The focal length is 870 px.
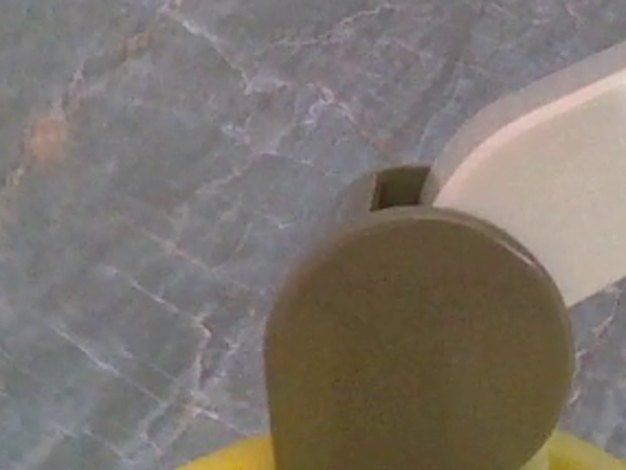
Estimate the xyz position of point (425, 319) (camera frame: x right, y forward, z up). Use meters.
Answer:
(0.009, 0.071, -0.007)

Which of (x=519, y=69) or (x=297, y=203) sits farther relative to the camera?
(x=519, y=69)

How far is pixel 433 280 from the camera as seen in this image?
70 mm

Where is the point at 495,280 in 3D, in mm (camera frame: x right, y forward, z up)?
(15, 70, -4)

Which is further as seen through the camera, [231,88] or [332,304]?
[231,88]

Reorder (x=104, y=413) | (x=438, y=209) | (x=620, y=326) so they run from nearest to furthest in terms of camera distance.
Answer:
(x=438, y=209) → (x=104, y=413) → (x=620, y=326)

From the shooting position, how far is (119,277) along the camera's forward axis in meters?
0.231

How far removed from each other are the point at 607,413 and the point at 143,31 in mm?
180

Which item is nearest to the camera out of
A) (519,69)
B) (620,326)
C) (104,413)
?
(104,413)

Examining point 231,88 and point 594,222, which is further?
point 231,88

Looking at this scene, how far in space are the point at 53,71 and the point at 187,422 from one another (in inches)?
4.59

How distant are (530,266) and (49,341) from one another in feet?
0.565

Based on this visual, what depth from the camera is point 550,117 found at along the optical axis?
0.068m

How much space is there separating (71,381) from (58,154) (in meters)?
0.068

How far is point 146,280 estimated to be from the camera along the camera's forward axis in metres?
0.232

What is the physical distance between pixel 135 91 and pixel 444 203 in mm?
207

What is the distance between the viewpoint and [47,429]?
0.208 meters

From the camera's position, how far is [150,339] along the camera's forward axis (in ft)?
0.733

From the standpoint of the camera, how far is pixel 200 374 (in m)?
0.220

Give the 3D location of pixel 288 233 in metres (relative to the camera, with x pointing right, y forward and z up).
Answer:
(-0.006, 0.245, 0.001)

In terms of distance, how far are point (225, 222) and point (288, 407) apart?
173mm

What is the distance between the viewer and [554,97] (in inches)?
2.72

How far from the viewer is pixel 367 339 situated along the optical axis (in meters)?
0.072
